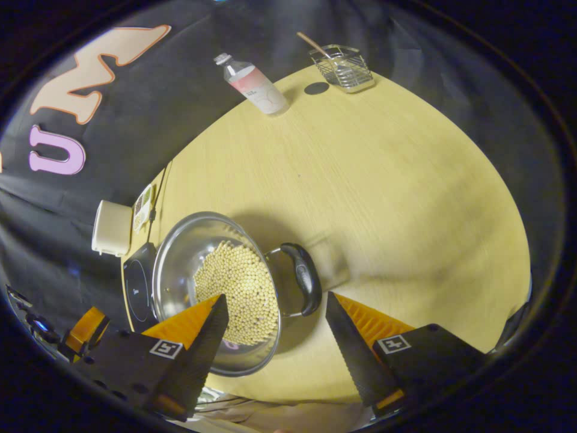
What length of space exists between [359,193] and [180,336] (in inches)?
9.75

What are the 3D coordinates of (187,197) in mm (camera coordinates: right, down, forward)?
(-243, -54, 416)

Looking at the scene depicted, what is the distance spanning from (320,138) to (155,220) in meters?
0.521

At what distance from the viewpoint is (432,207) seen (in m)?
0.187

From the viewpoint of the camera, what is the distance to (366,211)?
0.227m

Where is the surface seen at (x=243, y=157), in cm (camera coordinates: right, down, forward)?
(-8.7, -13.5, 35.9)

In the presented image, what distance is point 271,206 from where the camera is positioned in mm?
294

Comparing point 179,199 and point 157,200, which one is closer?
point 179,199

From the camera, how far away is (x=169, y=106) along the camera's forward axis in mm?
354

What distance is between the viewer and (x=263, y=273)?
10.00 inches

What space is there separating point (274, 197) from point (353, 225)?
131 mm

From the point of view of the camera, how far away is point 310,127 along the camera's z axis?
30.4cm

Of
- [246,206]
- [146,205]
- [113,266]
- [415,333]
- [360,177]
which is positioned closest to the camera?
[415,333]

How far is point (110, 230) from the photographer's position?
490mm

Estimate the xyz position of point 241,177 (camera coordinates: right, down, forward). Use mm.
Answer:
(-86, -83, 344)

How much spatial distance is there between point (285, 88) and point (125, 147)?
1.672 feet

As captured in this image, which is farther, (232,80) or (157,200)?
(157,200)

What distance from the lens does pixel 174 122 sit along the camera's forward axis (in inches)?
16.30

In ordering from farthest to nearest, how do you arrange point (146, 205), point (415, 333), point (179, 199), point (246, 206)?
point (146, 205)
point (179, 199)
point (246, 206)
point (415, 333)

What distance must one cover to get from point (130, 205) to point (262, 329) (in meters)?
0.771

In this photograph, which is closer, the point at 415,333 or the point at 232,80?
the point at 415,333

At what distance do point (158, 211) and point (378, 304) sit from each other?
59.5 cm

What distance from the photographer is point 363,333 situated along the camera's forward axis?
0.083 meters
